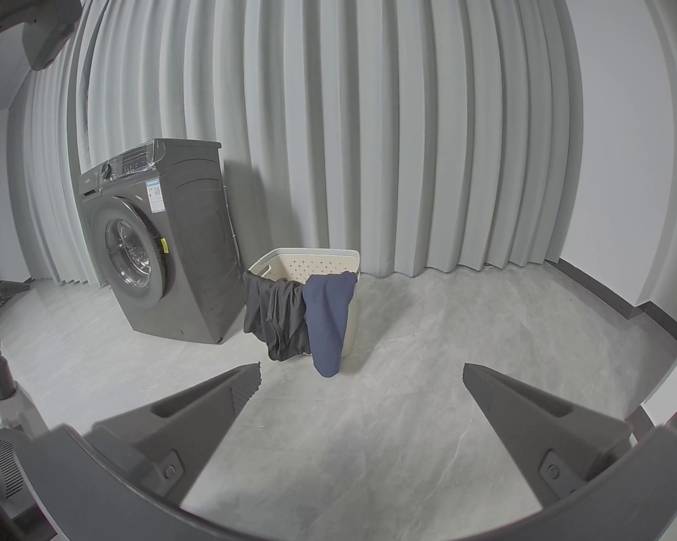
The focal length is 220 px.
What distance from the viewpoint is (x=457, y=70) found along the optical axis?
0.740 metres

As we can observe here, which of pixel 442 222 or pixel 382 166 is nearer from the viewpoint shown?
pixel 382 166

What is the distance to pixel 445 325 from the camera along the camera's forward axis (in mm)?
901

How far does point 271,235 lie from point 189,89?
3.181 ft

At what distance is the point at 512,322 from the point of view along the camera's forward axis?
32.88 inches

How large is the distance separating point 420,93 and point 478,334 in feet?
3.846

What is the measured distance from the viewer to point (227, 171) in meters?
1.035

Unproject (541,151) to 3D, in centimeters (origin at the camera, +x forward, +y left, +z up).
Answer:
(88.5, -124.1, 72.4)

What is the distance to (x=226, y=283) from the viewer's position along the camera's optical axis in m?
0.975

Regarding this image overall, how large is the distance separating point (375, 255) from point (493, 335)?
0.748m

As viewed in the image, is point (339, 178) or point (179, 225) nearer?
point (179, 225)

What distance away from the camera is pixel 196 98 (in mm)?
854

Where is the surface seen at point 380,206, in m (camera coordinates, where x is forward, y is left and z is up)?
(1.107, -0.220, 0.337)

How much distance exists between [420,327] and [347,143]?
93.8 centimetres

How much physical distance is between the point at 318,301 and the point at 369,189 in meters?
0.740

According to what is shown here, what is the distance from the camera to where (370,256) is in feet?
4.194

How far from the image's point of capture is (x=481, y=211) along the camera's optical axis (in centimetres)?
110.3

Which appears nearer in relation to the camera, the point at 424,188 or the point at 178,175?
the point at 178,175

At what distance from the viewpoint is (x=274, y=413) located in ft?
2.005

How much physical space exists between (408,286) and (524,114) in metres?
1.251

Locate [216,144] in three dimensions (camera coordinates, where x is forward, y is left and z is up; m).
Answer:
(0.828, 0.562, 0.559)
